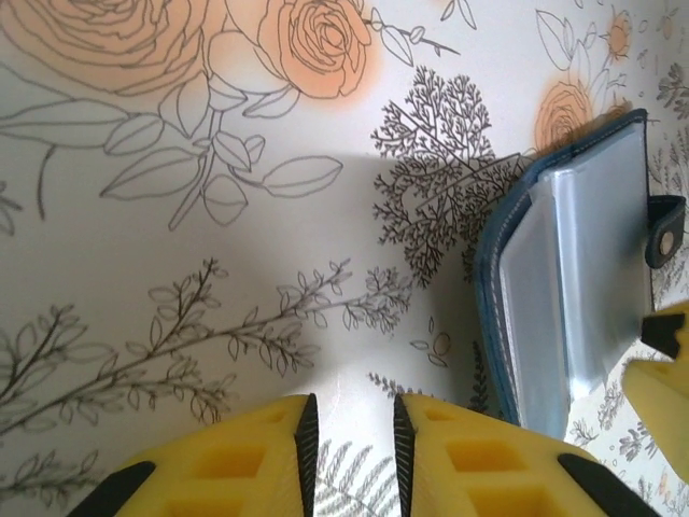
How far forward is the card holder at [575, 239], measured from the fingertips along where the gripper points? Use mm. A rough figure will do.
Answer: 62 millimetres along the approach axis.
Does the end effector have to travel left to line up with the card holder at [575, 239]? Reply YES or NO.
Answer: NO
What is the vertical displacement of the card holder at [575, 239] from the gripper axis in the end effector's frame? Use mm. A rough figure will do.
Answer: Target offset 16 millimetres up.
